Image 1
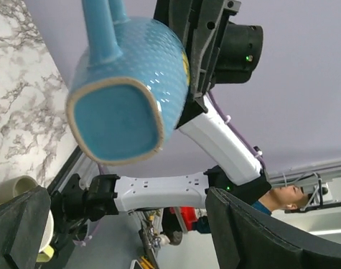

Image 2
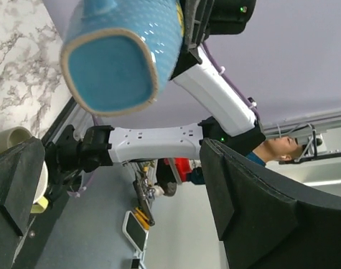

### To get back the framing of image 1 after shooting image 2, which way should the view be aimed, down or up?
Up.

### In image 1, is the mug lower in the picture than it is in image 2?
Yes.

